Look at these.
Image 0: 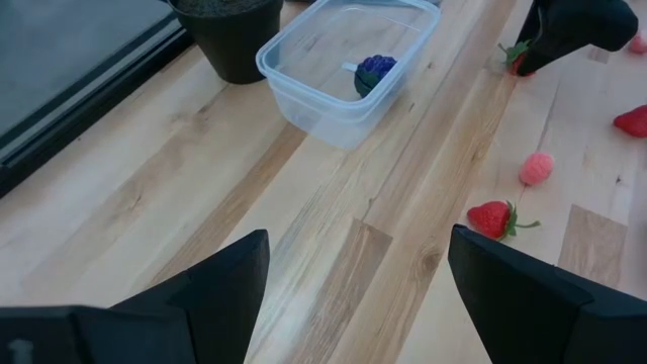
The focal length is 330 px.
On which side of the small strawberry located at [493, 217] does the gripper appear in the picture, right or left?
left
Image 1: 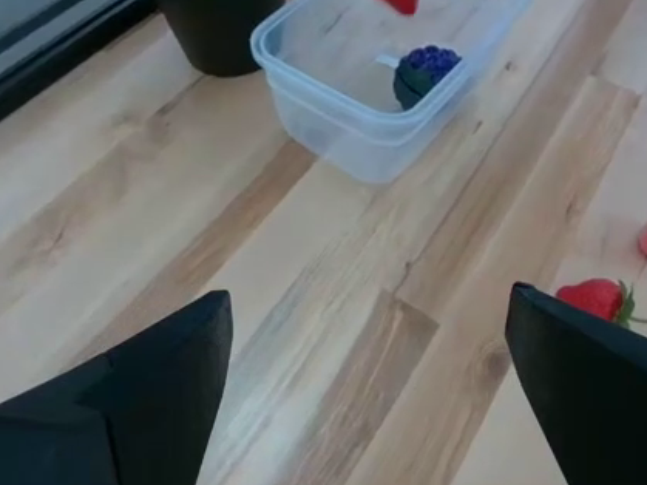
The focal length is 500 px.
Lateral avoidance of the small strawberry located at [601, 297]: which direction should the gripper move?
left
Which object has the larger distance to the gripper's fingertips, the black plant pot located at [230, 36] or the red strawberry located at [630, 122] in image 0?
the red strawberry
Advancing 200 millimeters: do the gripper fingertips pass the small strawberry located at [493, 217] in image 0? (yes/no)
yes
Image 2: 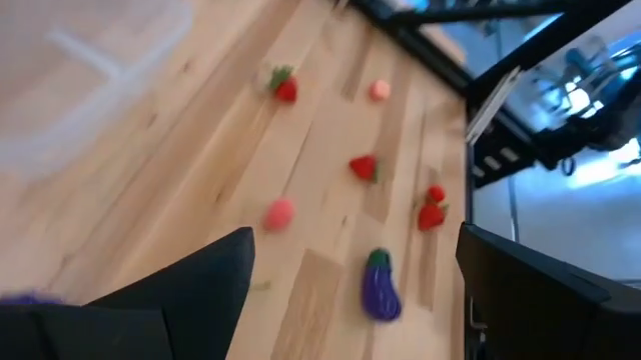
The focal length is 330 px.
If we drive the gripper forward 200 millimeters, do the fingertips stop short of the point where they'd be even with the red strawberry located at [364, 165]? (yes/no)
yes
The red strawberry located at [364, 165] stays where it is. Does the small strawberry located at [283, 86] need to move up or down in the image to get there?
down
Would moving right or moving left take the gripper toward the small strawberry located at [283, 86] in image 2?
left
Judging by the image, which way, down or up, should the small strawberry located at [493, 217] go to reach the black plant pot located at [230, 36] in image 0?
up
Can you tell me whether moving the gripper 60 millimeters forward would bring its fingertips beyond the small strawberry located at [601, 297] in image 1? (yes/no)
no
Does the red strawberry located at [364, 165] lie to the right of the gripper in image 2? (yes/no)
yes
